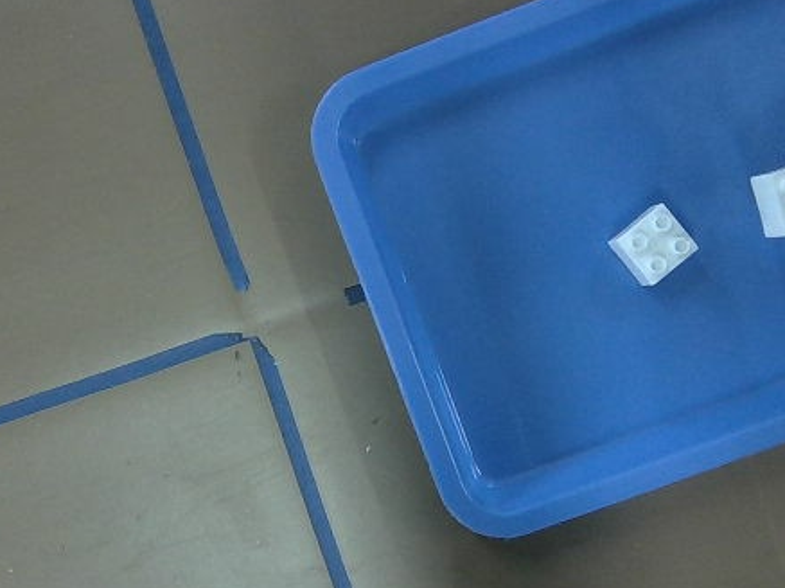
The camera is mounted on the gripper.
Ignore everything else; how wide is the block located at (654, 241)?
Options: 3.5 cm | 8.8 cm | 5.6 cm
3.5 cm
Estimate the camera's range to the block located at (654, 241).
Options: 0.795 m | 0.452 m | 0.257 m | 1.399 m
0.452 m
